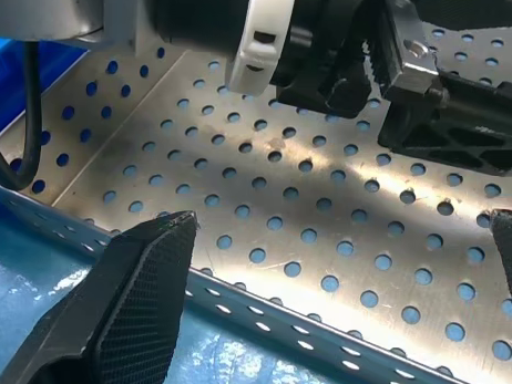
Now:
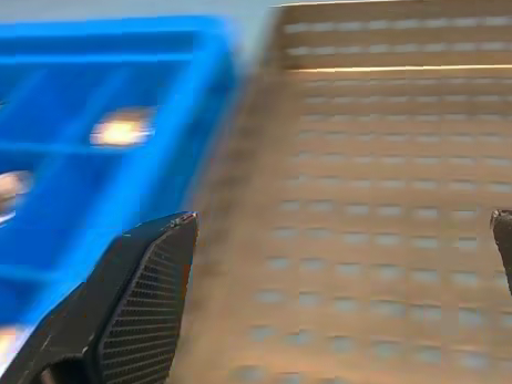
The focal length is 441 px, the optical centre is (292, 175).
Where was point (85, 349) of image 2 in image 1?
on the gripper
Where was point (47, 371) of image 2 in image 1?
on the gripper
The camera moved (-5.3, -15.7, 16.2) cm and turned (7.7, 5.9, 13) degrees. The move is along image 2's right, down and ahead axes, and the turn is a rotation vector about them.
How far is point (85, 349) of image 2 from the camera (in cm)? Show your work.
In image 1: it moves with the camera, so can't triangulate
Depth by eye ≈ 5.7 cm
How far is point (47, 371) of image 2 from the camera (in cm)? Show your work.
In image 1: it moves with the camera, so can't triangulate
Depth by eye ≈ 5.5 cm
